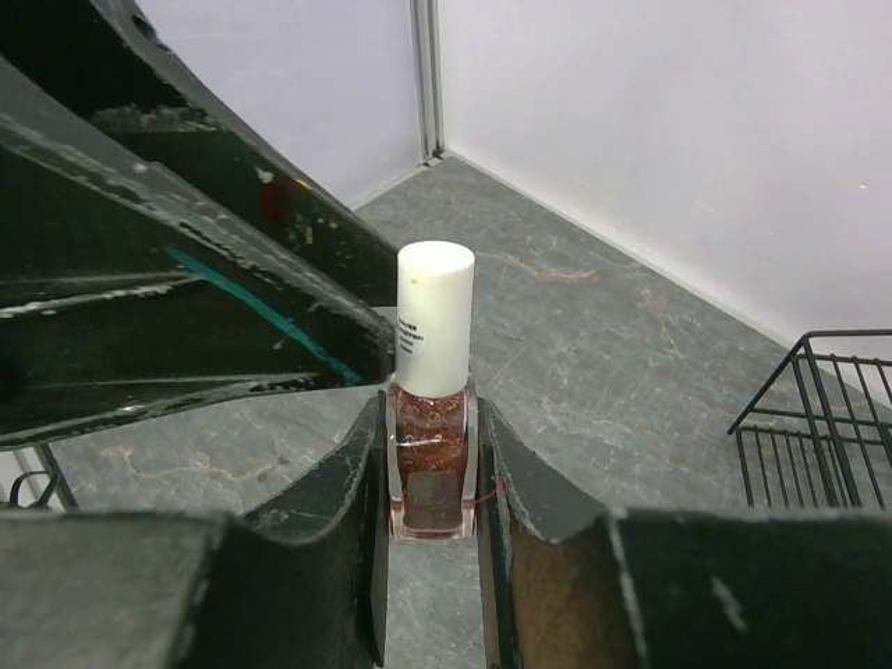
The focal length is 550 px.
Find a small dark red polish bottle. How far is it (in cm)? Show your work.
Pixel: (432, 397)
Edges: (432, 241), (432, 537)
Span in pixels = 537 - 241 = 296 px
Real span ≈ 6.5 cm
Distance = focal length * real span / span in pixels = 550 * 6.5 / 296 = 12.1 cm
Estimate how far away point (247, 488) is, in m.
0.565
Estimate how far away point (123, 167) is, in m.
0.083
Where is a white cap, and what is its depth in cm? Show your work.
Pixel: (435, 285)
Edges: (433, 398), (436, 241)
Span in pixels = sqrt((436 - 433)^2 + (398 - 241)^2) = 157 px
Real span ≈ 3.3 cm
Distance = focal length * real span / span in pixels = 550 * 3.3 / 157 = 11.6 cm
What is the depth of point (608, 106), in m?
0.679
